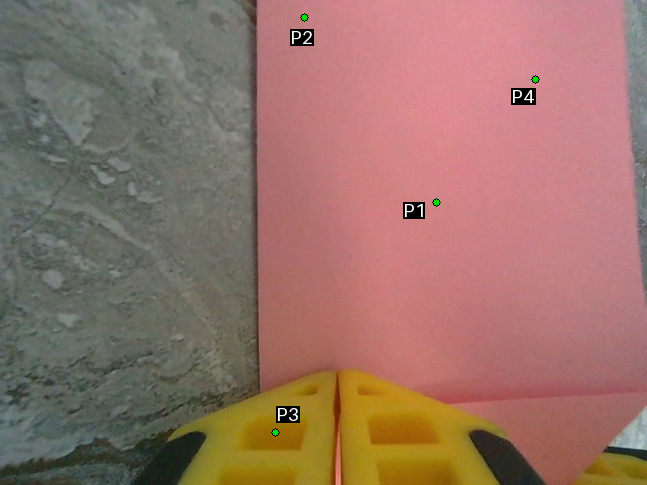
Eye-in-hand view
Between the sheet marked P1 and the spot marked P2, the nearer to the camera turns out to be the spot marked P2.
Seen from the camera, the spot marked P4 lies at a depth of 4 in.
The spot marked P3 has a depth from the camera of 3 in.
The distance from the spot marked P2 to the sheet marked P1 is 2 in.
